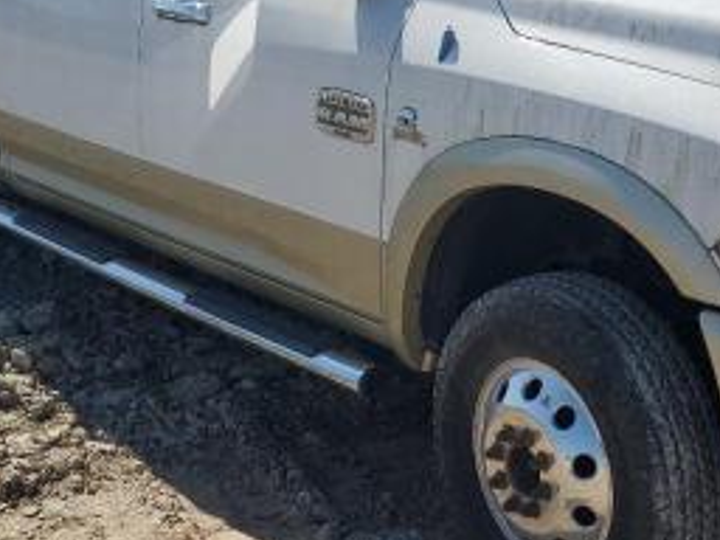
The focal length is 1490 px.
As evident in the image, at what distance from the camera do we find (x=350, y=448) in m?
4.34

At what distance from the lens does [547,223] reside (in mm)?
3481

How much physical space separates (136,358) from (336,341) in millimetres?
920

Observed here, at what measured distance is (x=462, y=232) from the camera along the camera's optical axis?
3.50 m

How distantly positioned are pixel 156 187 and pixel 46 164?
729 millimetres

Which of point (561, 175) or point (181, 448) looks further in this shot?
point (181, 448)

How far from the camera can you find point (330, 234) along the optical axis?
375cm

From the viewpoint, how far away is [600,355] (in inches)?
118

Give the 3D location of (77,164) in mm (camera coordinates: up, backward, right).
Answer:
(334, -4751, -878)

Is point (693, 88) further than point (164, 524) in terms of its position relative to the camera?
No

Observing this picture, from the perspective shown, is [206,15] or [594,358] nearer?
[594,358]

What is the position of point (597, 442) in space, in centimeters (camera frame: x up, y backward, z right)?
(-36, -308, 49)

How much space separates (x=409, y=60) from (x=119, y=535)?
1433mm

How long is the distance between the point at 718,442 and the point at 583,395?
0.29 meters

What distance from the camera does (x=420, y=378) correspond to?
4717mm

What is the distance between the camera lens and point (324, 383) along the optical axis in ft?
15.5

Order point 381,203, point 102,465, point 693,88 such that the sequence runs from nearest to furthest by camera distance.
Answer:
point 693,88 < point 381,203 < point 102,465

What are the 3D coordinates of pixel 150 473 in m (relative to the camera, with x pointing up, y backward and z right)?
(-0.56, -4.24, -0.57)

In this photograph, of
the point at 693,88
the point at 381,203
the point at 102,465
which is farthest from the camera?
the point at 102,465

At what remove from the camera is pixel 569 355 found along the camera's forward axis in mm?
3063

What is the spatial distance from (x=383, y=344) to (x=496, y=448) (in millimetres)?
554

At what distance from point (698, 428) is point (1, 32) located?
2.93m

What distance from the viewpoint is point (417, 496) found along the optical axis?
4054 mm
